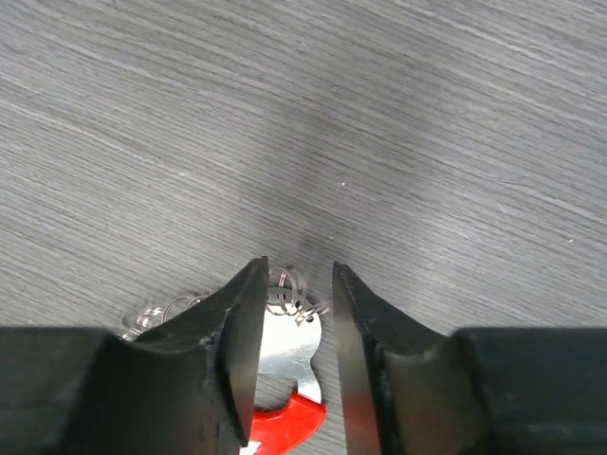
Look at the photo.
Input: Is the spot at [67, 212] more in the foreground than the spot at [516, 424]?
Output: no
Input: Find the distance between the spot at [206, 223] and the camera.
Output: around 18.1 cm
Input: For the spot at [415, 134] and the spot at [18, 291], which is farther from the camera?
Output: the spot at [18, 291]
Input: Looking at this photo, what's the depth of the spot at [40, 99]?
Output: around 17.7 cm
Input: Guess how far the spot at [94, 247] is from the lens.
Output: around 18.8 cm
